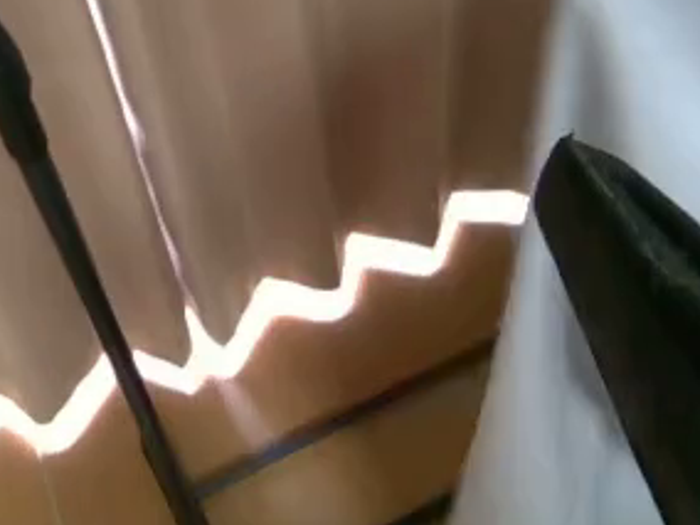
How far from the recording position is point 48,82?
0.643m

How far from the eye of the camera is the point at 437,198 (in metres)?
1.081

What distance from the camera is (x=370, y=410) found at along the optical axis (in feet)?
3.581

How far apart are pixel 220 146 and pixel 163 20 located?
165mm

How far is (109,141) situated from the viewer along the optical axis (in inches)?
28.33

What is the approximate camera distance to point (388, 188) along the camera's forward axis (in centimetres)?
100.6

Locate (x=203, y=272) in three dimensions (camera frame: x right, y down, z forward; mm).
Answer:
(-172, 11, 927)

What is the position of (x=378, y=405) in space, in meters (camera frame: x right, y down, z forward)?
(0.032, 0.186, 1.096)

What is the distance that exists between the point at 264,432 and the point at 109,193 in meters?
0.442

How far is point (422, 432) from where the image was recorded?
1076 mm

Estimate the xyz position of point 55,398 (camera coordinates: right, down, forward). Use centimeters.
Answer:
(-37.6, 17.6, 98.9)

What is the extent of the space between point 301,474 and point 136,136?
51.6 cm

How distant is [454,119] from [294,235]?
0.761 feet

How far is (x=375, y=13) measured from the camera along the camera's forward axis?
0.796m

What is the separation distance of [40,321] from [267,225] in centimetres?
28.4

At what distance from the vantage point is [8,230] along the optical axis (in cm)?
75.6

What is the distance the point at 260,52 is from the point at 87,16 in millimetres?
190

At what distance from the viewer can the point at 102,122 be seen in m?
0.698
